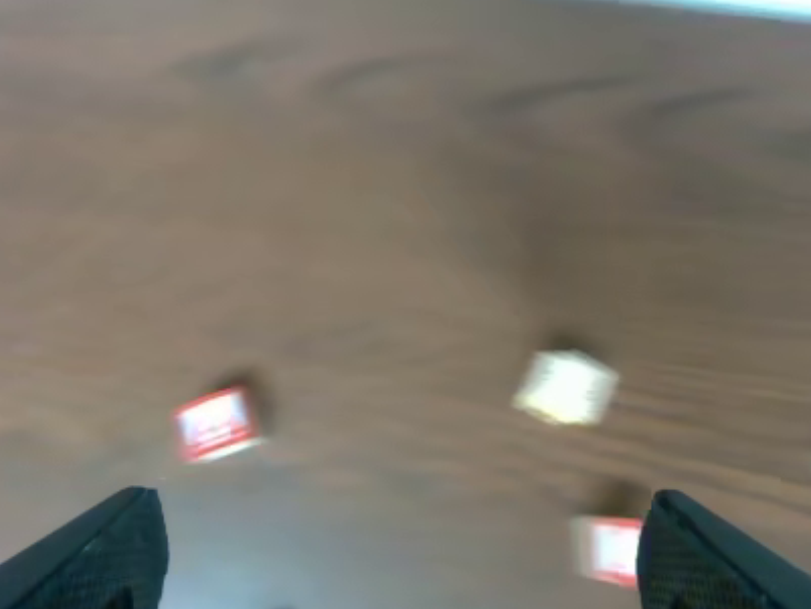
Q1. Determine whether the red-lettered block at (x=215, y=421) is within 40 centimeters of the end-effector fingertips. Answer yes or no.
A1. yes

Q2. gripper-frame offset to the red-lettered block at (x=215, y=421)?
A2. 10.2 centimeters left, 15.6 centimeters down, 22.8 centimeters forward

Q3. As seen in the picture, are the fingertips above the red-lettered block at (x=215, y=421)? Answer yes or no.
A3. no

